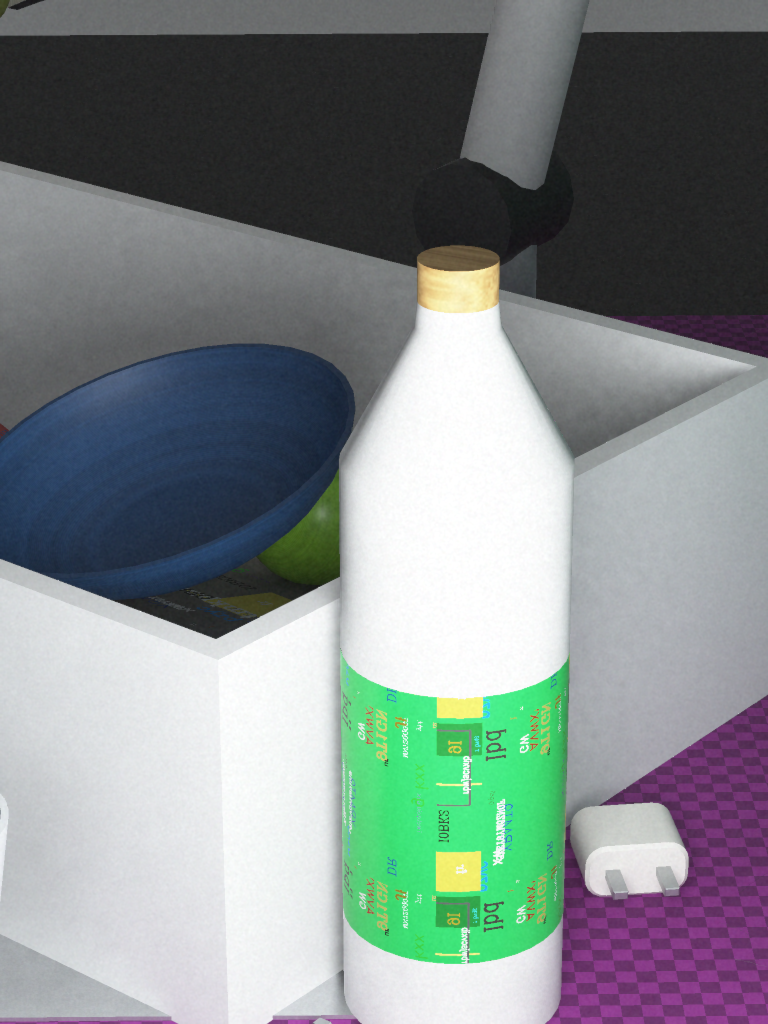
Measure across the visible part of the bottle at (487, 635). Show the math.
Physical size ≈ 8.6 cm
Edge pixels: (341, 635), (569, 635)
Size in pixels = 569 - 341 = 228 px
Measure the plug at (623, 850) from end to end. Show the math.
Physical size ≈ 4.7 cm
Edge pixels: (575, 854), (684, 847)
Size in pixels = sqrt((684 - 575)^2 + (854 - 847)^2) = 109 px
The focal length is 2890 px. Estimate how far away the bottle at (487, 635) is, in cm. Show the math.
Distance from the camera = focal length * physical size / size in pixels = 2890 * 8.6 / 228 = 109.0 cm
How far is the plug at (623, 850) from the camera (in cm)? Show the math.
Distance from the camera = focal length * physical size / size in pixels = 2890 * 4.7 / 109 = 124.6 cm
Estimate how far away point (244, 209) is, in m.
4.682
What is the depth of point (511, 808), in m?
1.092
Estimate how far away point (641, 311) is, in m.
4.222
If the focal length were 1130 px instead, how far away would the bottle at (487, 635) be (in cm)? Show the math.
Distance from the camera = focal length * physical size / size in pixels = 1130 * 8.6 / 228 = 42.6 cm
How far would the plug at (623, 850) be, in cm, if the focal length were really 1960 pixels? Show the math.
Distance from the camera = focal length * physical size / size in pixels = 1960 * 4.7 / 109 = 84.5 cm
